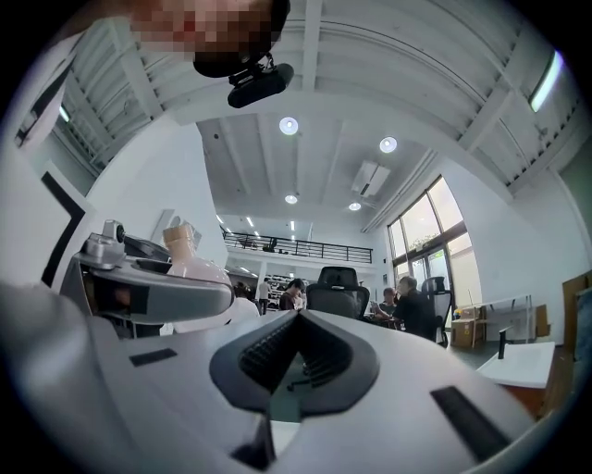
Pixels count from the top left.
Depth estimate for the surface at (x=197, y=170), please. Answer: 255 cm
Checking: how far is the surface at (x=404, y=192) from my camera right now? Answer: 440 cm
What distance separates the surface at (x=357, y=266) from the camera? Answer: 647 cm
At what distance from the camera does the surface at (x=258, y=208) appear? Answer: 769 cm
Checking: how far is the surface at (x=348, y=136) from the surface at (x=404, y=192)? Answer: 292 cm
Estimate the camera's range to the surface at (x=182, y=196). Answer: 218 cm
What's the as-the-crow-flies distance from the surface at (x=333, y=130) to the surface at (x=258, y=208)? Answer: 542 cm
